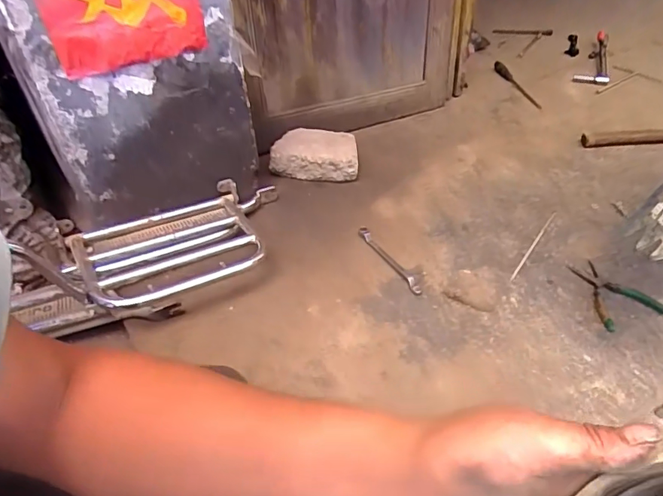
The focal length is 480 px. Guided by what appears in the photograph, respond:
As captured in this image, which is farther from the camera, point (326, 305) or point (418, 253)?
point (418, 253)

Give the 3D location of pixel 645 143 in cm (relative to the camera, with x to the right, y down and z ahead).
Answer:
(91.3, -30.4, 137.3)

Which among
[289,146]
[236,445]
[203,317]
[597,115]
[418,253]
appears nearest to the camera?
[236,445]

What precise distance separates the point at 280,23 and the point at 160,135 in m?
0.425

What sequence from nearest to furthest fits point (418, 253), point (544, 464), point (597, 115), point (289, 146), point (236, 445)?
point (544, 464), point (236, 445), point (418, 253), point (289, 146), point (597, 115)

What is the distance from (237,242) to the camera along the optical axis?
976mm

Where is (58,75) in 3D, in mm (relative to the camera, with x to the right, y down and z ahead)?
(-439, -276, 816)

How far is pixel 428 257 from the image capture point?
1018 mm

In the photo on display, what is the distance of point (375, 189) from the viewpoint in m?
1.250

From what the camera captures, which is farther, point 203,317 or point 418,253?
point 418,253

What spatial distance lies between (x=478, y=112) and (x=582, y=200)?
52.0cm

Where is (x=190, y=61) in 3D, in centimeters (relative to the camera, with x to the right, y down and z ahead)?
(-25.9, -34.5, 92.7)

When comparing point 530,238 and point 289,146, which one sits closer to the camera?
point 530,238

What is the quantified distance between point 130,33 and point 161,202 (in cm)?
31.8

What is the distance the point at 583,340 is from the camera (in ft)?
2.822

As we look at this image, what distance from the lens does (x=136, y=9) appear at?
834 millimetres

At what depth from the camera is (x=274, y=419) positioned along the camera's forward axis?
0.281m

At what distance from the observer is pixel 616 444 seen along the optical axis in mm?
206

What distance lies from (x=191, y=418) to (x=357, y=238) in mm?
818

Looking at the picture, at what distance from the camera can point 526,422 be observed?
21.9 centimetres

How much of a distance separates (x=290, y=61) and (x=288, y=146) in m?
0.213

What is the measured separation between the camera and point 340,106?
136.5 cm

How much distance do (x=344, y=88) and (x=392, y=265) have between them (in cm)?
59.6
